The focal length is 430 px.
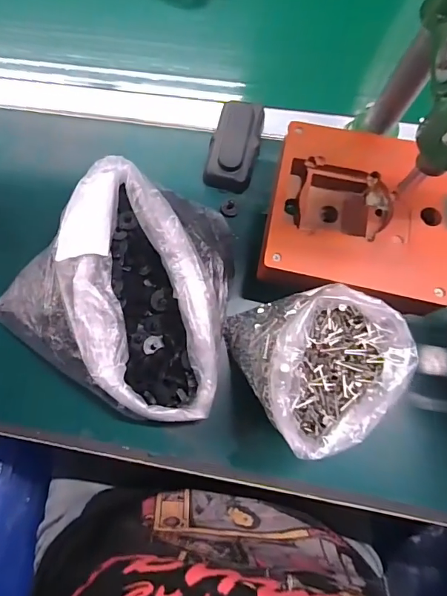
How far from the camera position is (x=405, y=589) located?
63.6 cm

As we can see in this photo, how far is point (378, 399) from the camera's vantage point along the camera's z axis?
33.3 centimetres

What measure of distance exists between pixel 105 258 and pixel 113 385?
0.111 metres

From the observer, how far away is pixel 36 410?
390 mm

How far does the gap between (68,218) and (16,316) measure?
0.349 feet

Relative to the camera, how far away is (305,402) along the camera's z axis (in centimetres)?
34.0

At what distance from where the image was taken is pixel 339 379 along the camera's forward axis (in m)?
0.345

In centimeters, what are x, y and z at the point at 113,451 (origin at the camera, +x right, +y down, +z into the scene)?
(-9.9, 13.3, 38.9)

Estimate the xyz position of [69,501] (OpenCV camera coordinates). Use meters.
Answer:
(-0.182, 0.233, 0.511)

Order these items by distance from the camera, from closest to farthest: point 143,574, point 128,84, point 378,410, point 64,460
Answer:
1. point 143,574
2. point 378,410
3. point 128,84
4. point 64,460

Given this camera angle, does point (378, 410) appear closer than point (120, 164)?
Yes

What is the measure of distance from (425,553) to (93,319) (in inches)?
21.02

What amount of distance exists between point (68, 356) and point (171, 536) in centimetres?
17.0

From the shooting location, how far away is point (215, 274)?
39.7 cm

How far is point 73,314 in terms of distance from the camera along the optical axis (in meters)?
0.369

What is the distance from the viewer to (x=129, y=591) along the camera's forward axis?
247mm

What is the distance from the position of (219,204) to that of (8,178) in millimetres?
243

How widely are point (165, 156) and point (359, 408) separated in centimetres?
31.4

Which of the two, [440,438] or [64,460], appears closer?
[440,438]

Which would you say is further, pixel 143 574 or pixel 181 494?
pixel 181 494

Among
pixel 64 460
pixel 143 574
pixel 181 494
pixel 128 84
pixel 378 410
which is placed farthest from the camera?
pixel 64 460

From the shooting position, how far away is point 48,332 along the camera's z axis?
0.378m

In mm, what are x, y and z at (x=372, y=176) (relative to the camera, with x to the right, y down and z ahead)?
(132, -113, 401)
